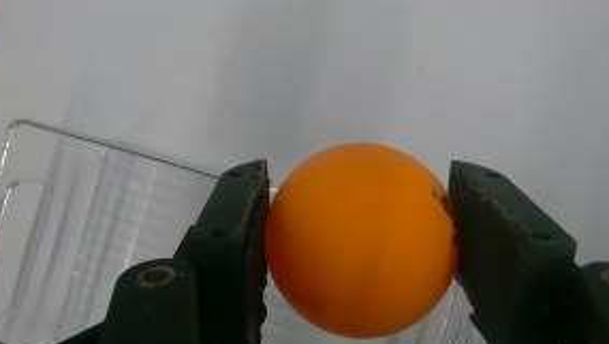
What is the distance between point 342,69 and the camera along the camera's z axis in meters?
0.288

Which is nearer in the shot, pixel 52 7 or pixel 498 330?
pixel 498 330

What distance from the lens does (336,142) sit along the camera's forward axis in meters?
0.287

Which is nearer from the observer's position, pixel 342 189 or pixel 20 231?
pixel 342 189

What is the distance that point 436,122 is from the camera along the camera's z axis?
27.1cm

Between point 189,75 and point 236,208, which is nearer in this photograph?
point 236,208

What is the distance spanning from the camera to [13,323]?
13.63 inches

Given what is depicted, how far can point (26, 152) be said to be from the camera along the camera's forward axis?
352 mm

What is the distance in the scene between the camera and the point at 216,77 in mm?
312

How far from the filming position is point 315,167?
84 millimetres

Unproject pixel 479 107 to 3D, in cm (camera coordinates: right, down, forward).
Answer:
(10.2, -3.7, 26.5)

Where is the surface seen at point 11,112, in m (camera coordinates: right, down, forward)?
(-0.223, -0.046, 0.358)

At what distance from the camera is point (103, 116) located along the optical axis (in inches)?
13.17

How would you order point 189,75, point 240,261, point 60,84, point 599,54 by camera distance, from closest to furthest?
point 240,261
point 599,54
point 189,75
point 60,84

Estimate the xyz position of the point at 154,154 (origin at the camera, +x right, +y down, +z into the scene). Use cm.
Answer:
(-10.1, -1.2, 31.9)

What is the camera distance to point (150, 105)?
0.325 meters

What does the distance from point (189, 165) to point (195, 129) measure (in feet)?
0.081

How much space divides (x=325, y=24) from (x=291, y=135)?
2.90 inches

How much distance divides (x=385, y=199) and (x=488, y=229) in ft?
0.056

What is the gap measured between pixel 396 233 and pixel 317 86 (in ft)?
0.744

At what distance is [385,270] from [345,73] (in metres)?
0.227

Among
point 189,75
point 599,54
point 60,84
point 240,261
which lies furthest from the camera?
point 60,84

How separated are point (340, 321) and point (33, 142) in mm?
346
